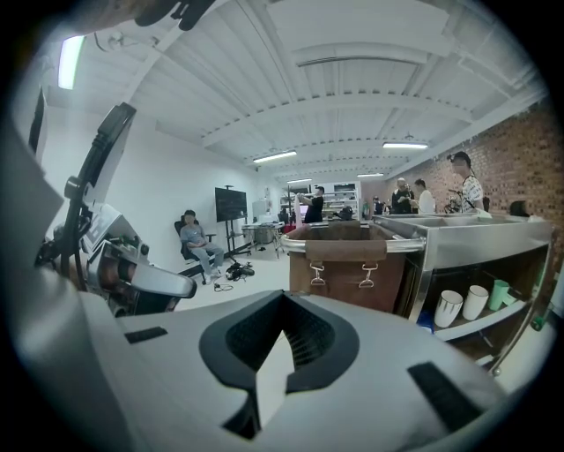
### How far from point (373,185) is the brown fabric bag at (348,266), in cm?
525 cm.

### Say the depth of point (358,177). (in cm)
440 cm.

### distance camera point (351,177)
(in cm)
448 cm.

